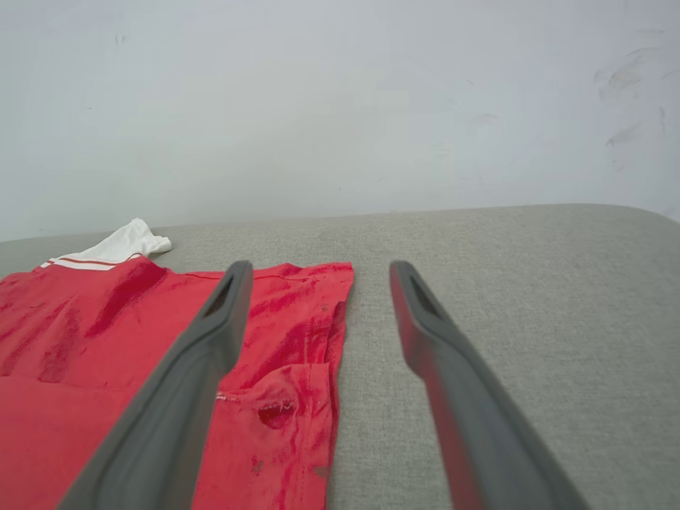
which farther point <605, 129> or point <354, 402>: point <605, 129>
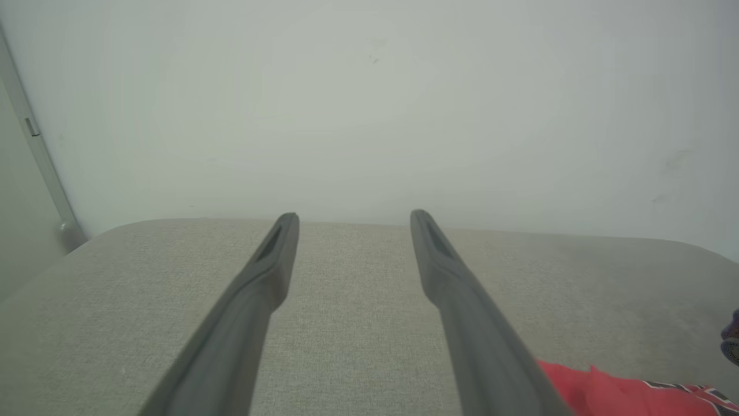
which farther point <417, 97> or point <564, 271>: point <417, 97>
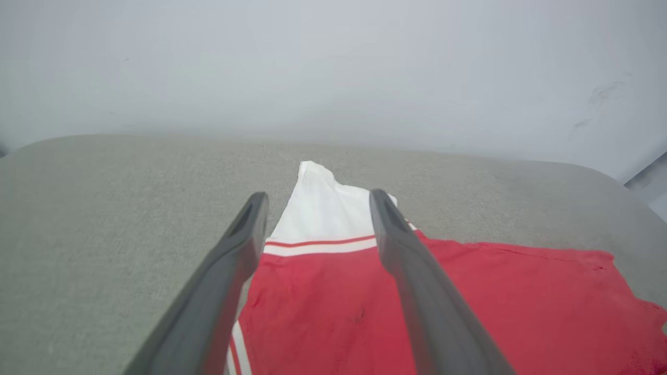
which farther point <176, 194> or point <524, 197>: point <524, 197>
